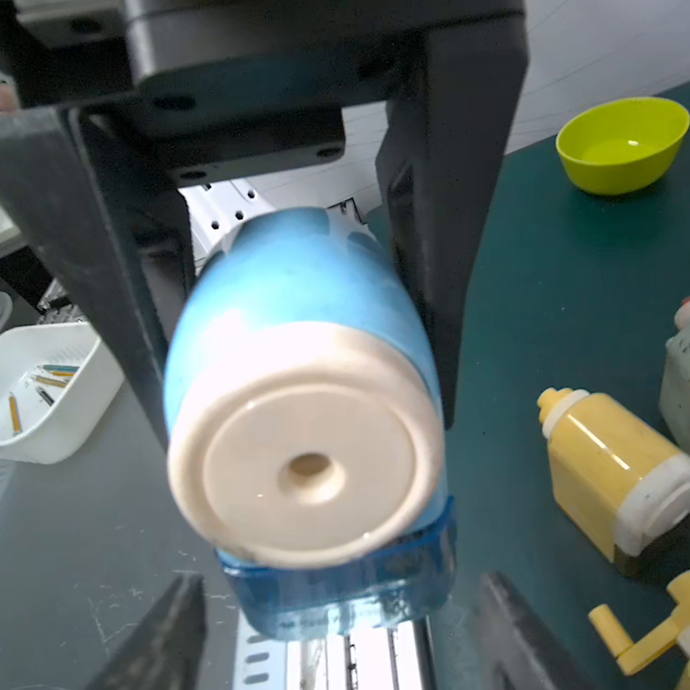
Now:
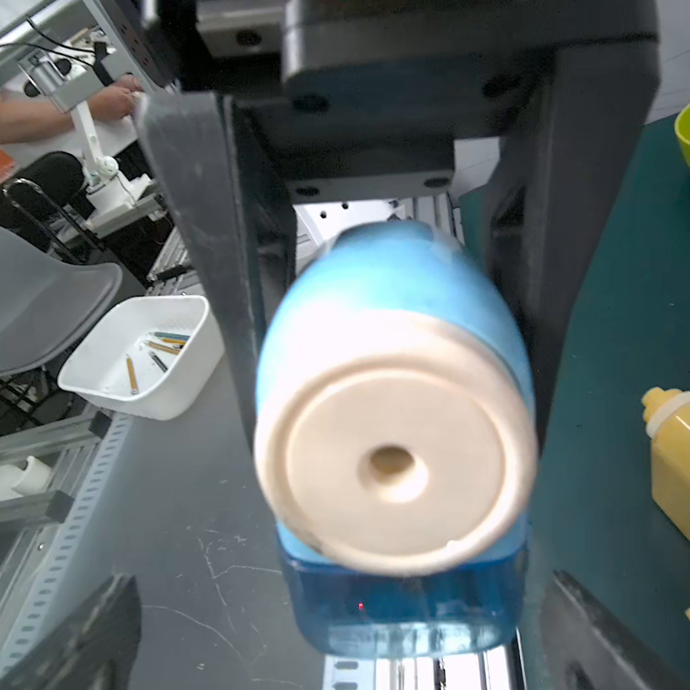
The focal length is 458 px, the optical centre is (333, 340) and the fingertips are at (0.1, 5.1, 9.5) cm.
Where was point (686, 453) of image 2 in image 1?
[579, 451]
